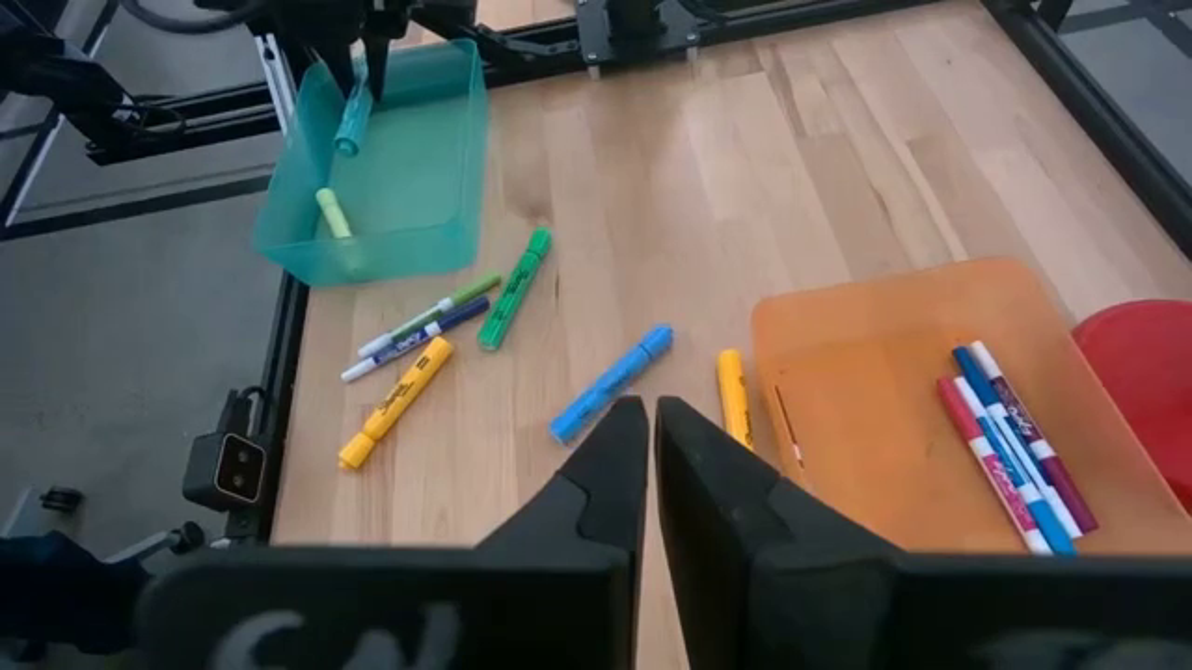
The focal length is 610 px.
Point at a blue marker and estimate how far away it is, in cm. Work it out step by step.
Location: (652, 347)
Edge pixels: (554, 437), (671, 327)
Apparent size = √((671 - 554)² + (437 - 327)²) = 161 px
True size ≈ 12.3 cm
Depth = focal length · true size / apparent size = 610 · 12.3 / 161 = 46.6 cm
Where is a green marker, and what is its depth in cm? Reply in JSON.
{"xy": [524, 272], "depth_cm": 52.4}
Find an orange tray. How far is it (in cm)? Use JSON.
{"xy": [853, 341], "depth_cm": 44.9}
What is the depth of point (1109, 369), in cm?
39.9
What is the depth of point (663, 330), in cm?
47.3
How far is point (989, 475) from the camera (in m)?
0.387
